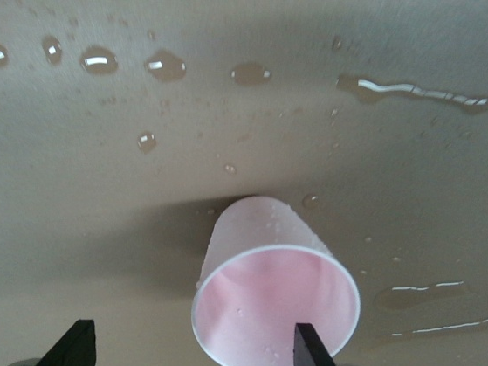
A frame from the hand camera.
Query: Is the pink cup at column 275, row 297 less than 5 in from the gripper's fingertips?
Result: yes
